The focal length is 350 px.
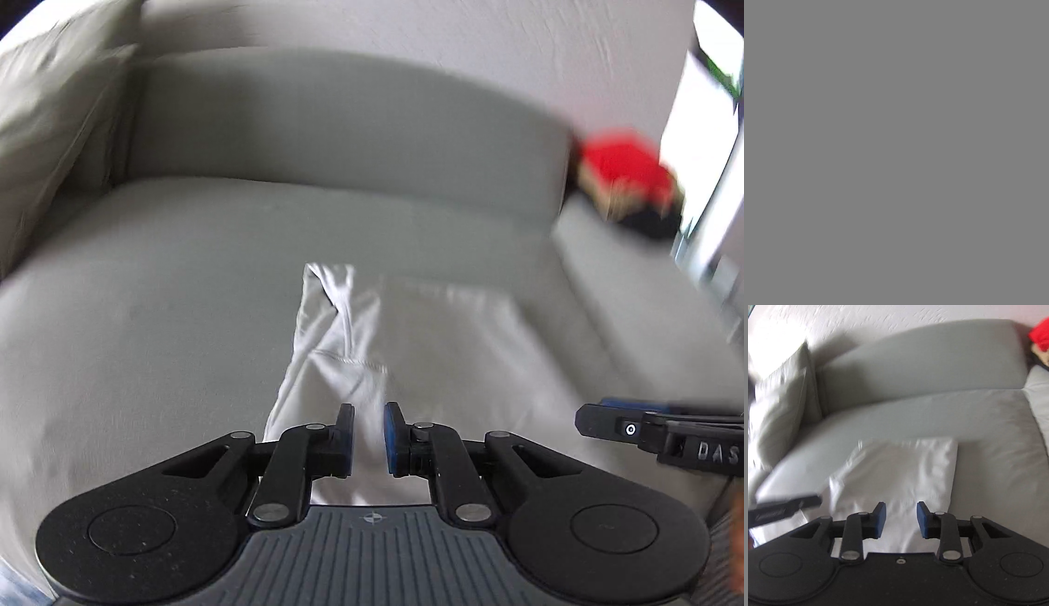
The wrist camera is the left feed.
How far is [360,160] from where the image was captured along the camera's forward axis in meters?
0.54

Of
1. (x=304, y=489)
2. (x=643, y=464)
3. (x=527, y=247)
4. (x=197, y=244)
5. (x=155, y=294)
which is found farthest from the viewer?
(x=527, y=247)

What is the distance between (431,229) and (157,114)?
569 mm

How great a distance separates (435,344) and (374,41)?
25.40 inches

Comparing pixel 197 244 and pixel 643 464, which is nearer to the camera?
pixel 643 464

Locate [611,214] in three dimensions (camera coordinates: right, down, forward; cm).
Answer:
(44.1, -21.8, 51.1)

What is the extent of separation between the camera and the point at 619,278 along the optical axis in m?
0.43

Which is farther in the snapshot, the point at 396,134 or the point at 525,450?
the point at 396,134

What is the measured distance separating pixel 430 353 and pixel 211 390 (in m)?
0.16

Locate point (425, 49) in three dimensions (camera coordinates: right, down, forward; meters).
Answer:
(0.100, -0.571, 0.528)

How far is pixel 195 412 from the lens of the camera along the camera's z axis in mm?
197

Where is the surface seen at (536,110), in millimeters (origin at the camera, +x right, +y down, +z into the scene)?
(309, -423, 513)

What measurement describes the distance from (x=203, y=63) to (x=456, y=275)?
0.61 m

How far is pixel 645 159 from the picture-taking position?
45.5cm

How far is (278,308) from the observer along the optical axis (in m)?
0.29

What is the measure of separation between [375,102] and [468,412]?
1.728 feet

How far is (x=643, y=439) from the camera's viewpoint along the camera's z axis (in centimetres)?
13.1

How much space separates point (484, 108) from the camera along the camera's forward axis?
51.1 cm

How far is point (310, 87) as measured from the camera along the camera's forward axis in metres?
0.48

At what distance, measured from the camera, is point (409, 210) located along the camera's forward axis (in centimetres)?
49.4

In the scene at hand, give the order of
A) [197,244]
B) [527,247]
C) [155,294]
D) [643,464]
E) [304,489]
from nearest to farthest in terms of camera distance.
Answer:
[304,489] → [643,464] → [155,294] → [197,244] → [527,247]

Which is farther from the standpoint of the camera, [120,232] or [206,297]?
[120,232]

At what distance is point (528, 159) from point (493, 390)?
1.680 feet
